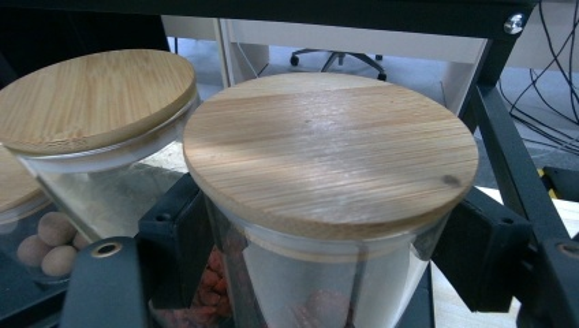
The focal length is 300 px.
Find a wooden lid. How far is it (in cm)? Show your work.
Pixel: (331, 155)
Endpoints: (186, 156), (477, 156)
Apparent span = 477 - 186 = 291 px
True span: about 5.2 cm
Depth = focal length * true span / apparent span = 300 * 5.2 / 291 = 5.4 cm
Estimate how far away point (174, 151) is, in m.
0.106
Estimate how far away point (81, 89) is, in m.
0.104
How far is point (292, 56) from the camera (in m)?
2.070
